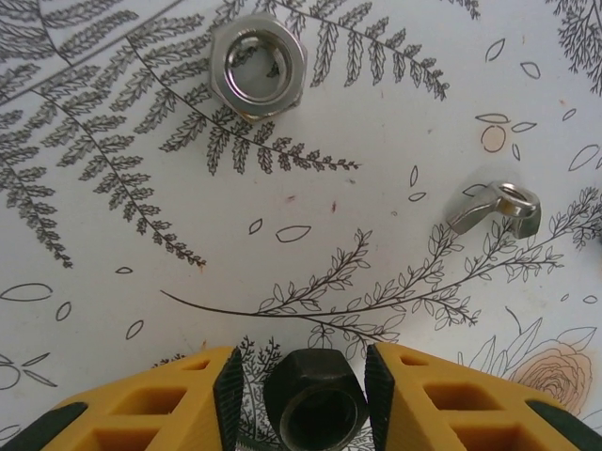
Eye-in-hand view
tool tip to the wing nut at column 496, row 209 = 62 mm
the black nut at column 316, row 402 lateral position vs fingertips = 3 mm right
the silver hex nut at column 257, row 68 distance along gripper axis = 16 mm
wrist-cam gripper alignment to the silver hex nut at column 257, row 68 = 11 mm left / 68 mm up
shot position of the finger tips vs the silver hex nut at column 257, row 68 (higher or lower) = lower
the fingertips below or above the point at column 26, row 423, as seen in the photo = above
